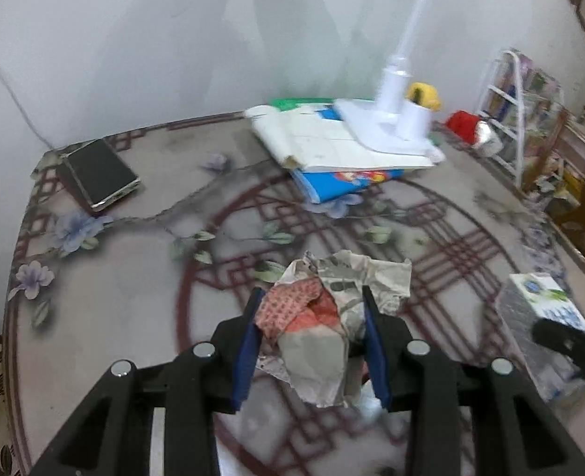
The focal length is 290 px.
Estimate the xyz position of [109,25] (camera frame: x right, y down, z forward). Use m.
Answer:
(-0.298, -0.325, 0.288)

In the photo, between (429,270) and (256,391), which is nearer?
(256,391)

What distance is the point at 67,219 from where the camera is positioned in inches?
11.44

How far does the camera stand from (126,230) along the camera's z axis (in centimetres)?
29.4

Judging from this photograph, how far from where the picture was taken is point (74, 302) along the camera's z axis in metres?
0.224

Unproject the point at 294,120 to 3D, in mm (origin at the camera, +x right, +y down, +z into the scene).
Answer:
(1, -193, 447)

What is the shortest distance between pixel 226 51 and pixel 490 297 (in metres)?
0.557

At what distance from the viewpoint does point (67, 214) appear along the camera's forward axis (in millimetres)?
296

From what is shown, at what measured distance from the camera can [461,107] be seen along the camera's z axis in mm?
798

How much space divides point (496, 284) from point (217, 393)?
1.188 ft

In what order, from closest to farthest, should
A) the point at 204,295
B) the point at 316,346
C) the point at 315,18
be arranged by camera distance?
the point at 316,346 < the point at 204,295 < the point at 315,18

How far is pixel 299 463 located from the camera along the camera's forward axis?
16.7 centimetres

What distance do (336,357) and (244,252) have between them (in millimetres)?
215

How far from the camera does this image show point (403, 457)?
17.0 centimetres

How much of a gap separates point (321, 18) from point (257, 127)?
282 mm

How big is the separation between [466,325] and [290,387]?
19.4cm

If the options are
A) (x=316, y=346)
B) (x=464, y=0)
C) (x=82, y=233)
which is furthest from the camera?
(x=464, y=0)

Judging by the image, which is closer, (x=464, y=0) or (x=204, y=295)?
(x=204, y=295)

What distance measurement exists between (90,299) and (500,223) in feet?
1.872

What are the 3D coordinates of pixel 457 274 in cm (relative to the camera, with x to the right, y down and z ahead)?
(19.6, 4.7, 30.3)

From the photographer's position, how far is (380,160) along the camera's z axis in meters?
0.401

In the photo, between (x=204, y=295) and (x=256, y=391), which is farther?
(x=204, y=295)

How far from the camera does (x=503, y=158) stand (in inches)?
31.19
